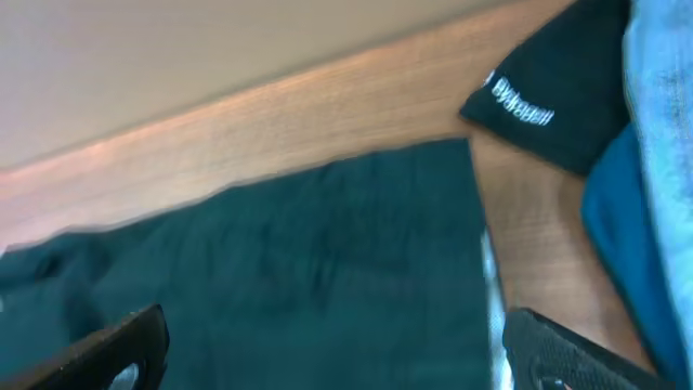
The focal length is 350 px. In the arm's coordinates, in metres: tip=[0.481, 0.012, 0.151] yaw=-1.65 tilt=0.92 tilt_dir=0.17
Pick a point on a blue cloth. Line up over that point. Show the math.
Blue cloth: at (614, 205)
Spot straight below the gripper: (418, 348)
Gap right in the image ≈ 0.126 m
Gap up in the image ≈ 0.076 m
Image right, in the arm's axes = (cos(yaw), sin(yaw)) = (cos(-1.65), sin(-1.65)) = (-0.079, -0.997)
Image up, in the arm's axes = (-sin(yaw), cos(yaw)) = (0.997, -0.079)
Move = gap right × image right + gap up × image up = 0.126 × (-0.079, -0.997) + 0.076 × (0.997, -0.079) = (0.066, -0.132) m
Target = tip + move = (0.481, 0.012) + (0.066, -0.132) = (0.547, -0.120) m
Distance to move = √(0.066² + (-0.132)²) = 0.148 m
Lined up before moving (within 0.02 m)? 0.148 ≥ 0.02, so no
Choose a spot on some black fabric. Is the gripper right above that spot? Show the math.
Black fabric: at (311, 274)
Spot straight below the gripper: (418, 348)
Gap right in the image ≈ -0.079 m
Gap up in the image ≈ 0.054 m
Image right, in the arm's axes = (cos(yaw), sin(yaw)) = (cos(-1.65), sin(-1.65)) = (-0.079, -0.997)
Image up, in the arm's axes = (-sin(yaw), cos(yaw)) = (0.997, -0.079)
Move = gap right × image right + gap up × image up = -0.079 × (-0.079, -0.997) + 0.054 × (0.997, -0.079) = (0.060, 0.074) m
Target = tip + move = (0.481, 0.012) + (0.060, 0.074) = (0.541, 0.086) m
Distance to move = √(0.060² + 0.074²) = 0.095 m
Lined up (within 0.02 m)? 0.095 ≥ 0.02, so no
